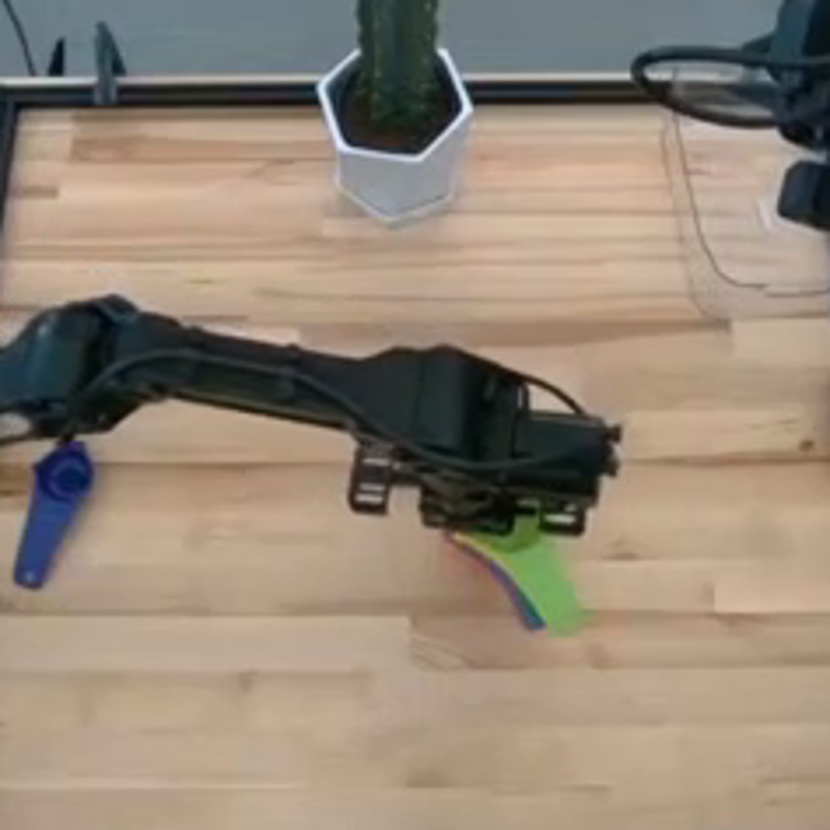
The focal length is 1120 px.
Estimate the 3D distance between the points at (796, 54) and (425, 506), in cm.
44.9
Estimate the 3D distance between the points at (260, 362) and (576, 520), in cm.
27.7
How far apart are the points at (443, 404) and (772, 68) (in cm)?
27.4
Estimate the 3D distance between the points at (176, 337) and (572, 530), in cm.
32.8
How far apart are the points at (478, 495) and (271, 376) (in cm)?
19.2
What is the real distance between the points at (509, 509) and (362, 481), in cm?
11.5
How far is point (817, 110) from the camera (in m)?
0.571
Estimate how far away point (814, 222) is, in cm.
62.2
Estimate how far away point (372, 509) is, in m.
0.855
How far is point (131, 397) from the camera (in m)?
0.716
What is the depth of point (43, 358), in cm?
74.0
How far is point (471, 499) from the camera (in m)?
0.793
